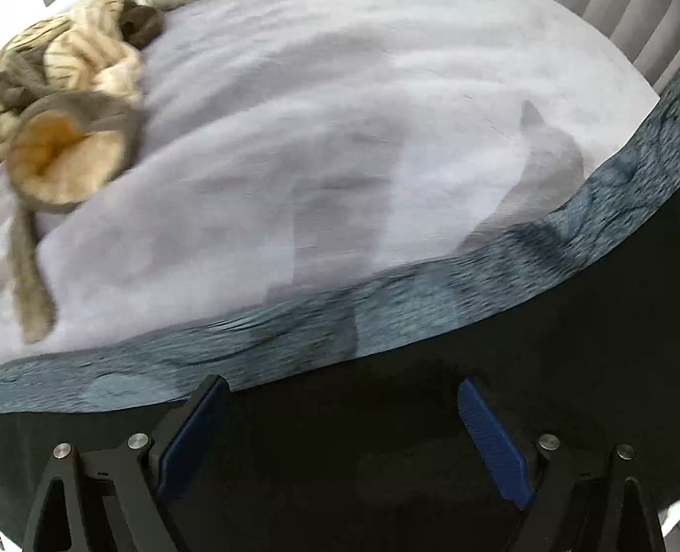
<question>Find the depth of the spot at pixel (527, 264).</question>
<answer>About 0.134 m from the camera.</answer>
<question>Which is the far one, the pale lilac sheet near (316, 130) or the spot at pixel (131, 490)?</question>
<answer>Looks like the pale lilac sheet near (316, 130).</answer>
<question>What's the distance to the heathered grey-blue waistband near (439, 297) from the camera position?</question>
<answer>The depth is 0.131 m.</answer>
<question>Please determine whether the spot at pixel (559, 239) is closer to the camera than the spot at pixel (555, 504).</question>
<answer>no</answer>
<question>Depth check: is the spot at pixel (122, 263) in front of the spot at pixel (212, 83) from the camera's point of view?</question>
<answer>yes</answer>
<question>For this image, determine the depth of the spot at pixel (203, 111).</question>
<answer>0.156 m, roughly.</answer>
